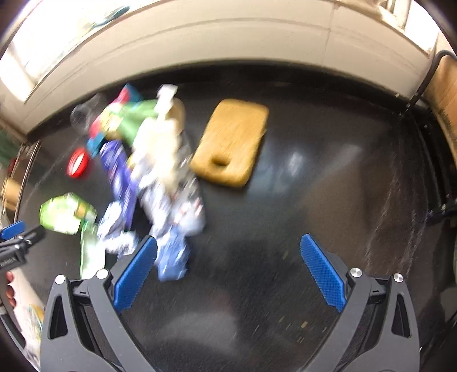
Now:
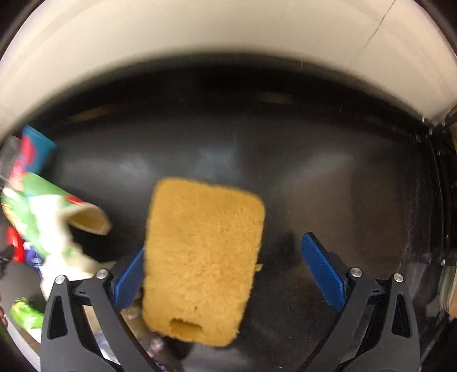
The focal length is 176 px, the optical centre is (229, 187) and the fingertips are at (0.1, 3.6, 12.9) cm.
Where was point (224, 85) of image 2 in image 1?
[252, 76]
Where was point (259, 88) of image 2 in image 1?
[271, 78]
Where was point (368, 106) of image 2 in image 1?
[342, 86]
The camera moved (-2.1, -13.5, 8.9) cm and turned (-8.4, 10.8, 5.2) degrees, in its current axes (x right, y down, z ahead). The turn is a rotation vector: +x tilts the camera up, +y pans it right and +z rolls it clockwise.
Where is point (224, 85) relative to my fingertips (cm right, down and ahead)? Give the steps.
Match in image 1: (252, 76)
Lens distortion: too large to triangulate
Depth ≈ 13.5 cm
Right of the camera ≈ -0.5 cm
Down from the camera ≈ -8.9 cm
Offset = (right, down, depth) - fingertips = (-0.5, -8.9, 13.5) - (0.1, 3.6, 12.9) = (-0.6, -12.5, 0.6) cm
Between the fingers? no
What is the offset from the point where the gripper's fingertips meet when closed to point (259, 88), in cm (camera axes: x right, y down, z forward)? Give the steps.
Match in image 1: (271, 78)
Lens distortion: too large to triangulate
Depth ≈ 13.8 cm
Right of the camera ≈ 2.7 cm
Down from the camera ≈ -8.9 cm
Offset = (right, down, depth) - fingertips = (2.7, -8.9, 13.8) - (0.1, 3.6, 12.9) = (2.6, -12.5, 0.9) cm
Between the fingers? no
